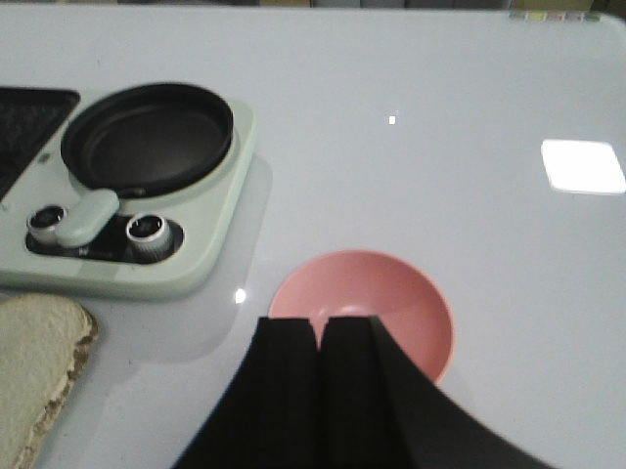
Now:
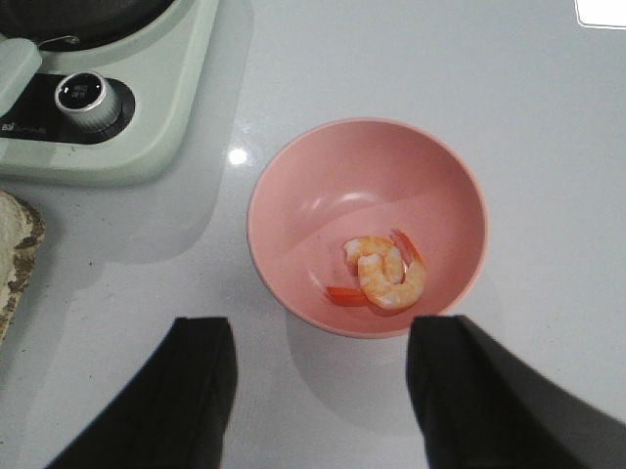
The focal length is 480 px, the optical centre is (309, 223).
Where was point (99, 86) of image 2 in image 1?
[160, 223]
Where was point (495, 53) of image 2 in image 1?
[458, 208]
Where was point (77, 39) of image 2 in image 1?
[144, 190]
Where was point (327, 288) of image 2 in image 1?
hidden
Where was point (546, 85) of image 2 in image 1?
[499, 232]
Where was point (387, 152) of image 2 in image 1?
[374, 276]
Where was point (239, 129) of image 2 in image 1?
[257, 260]
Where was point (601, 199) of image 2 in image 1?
[548, 321]
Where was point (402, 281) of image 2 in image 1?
hidden
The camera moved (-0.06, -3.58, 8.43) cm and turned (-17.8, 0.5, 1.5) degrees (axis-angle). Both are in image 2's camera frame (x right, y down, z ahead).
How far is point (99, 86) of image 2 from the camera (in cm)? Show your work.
Same point in image 1: (160, 223)
Lens distortion: small
Without the rotation = (160, 223) rotated by (17.8, -0.5, -1.5) degrees = (146, 73)
Parallax in x = 146 − 99 = 47 px
Pixels from centre = 146 − 309 = -163 px
Depth = (focal length × move right − pixels from centre × move ahead) ÷ parallax = (480 × (-0.06) − (-163) × 8.43) ÷ 47 = (-28.8 − (-1374.09)) ÷ 47 = 1345.29 ÷ 47 = 28.6 cm
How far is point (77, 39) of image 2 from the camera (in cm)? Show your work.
Same point in image 1: (144, 190)
Lens distortion: small
Without the rotation = (144, 190) rotated by (17.8, -0.5, -1.5) degrees = (124, 36)
Parallax in x = 124 − 77 = 47 px
Pixels from centre = 124 − 309 = -185 px
Depth = (focal length × move right − pixels from centre × move ahead) ÷ parallax = (480 × (-0.06) − (-185) × 8.43) ÷ 47 = (-28.8 − (-1559.55)) ÷ 47 = 1530.75 ÷ 47 = 32.6 cm
